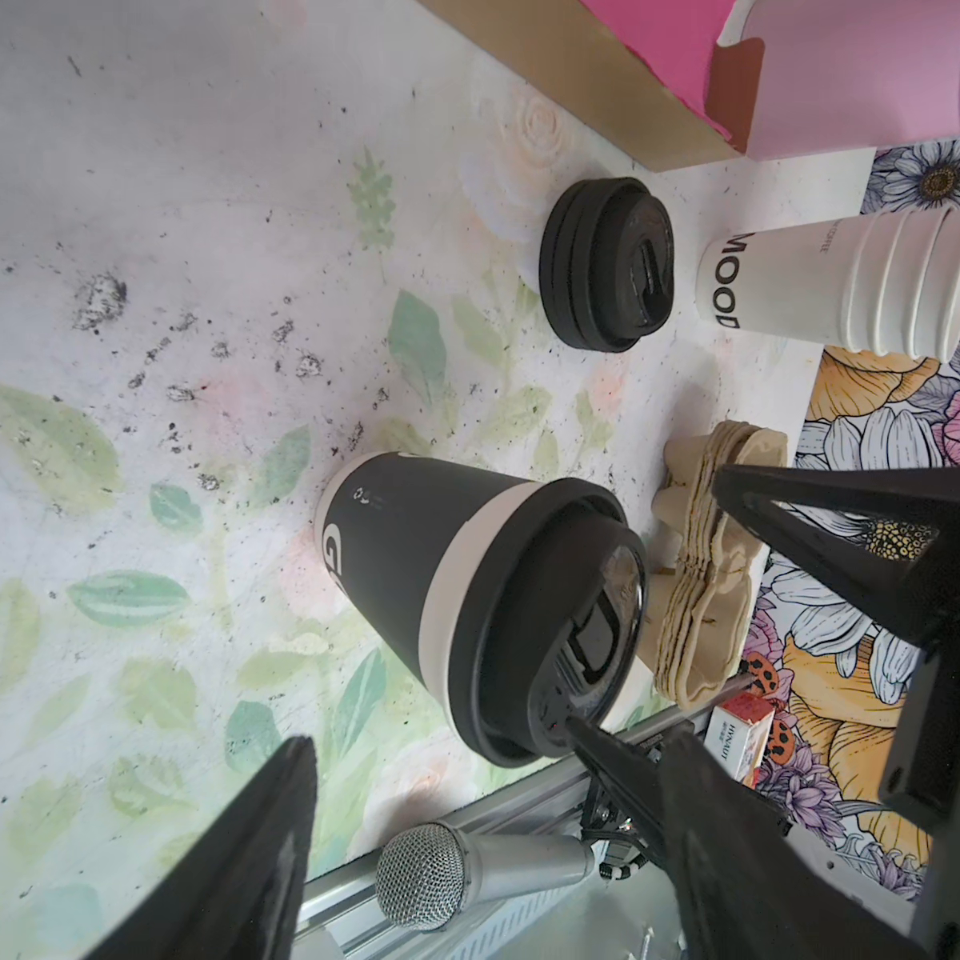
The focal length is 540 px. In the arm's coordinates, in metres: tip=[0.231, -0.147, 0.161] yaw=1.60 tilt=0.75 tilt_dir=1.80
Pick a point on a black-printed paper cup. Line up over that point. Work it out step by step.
Black-printed paper cup: at (488, 568)
Where the gripper would land: (216, 503)
Offset right in the image: about 0.040 m
Offset up in the image: about 0.004 m
Image right, in the arm's axes = (cos(yaw), sin(yaw)) = (cos(1.60), sin(1.60)) = (-0.029, 1.000)
Image up, in the arm's axes = (-sin(yaw), cos(yaw)) = (-1.000, -0.029)
Move = offset right * image right + offset up * image up = 0.040 * (-0.029, 1.000) + 0.004 * (-1.000, -0.029) = (-0.005, 0.040) m
Goal = tip + move = (0.231, -0.147) + (-0.005, 0.040) = (0.226, -0.107) m
Distance to move = sqrt((-0.005)^2 + 0.040^2) = 0.040 m
Lined up before moving (within 0.02 m)? 0.040 >= 0.02, so no
